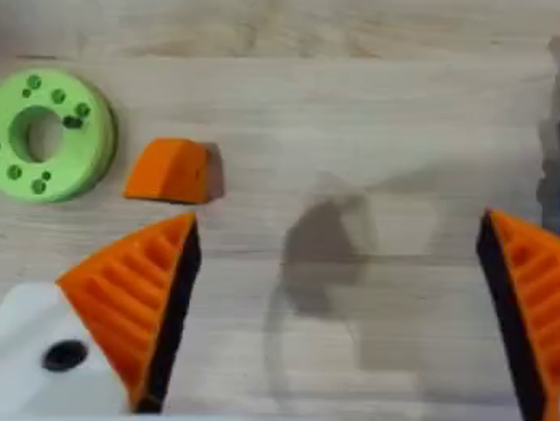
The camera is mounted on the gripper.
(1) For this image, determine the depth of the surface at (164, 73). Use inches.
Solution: Close to 16.1 in.
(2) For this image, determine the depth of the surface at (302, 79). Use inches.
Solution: Close to 15.5 in.
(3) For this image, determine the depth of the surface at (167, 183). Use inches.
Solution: Close to 13.6 in.
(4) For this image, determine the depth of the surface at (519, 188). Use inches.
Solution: Close to 14.6 in.
